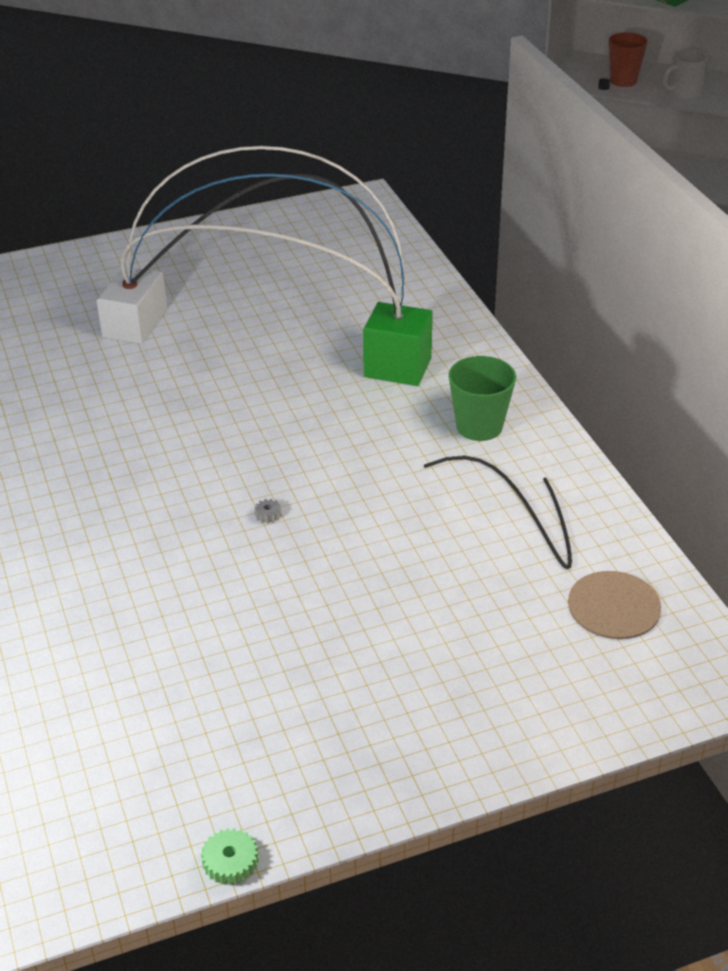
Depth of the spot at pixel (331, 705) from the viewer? 146 centimetres.
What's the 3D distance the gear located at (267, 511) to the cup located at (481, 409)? 30 centimetres.
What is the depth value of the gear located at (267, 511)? 167 centimetres.
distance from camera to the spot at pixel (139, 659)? 151 centimetres.
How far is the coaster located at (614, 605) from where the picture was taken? 155 centimetres.
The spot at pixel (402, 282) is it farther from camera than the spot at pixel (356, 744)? Yes.
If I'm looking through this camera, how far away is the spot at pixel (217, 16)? 433 centimetres.
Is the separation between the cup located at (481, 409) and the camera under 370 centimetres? Yes.
